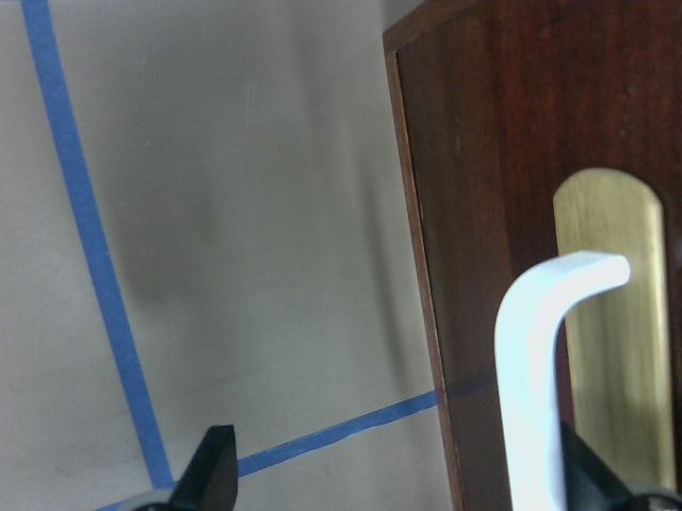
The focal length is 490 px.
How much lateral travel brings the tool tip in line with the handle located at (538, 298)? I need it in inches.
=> Right: 1.5 in
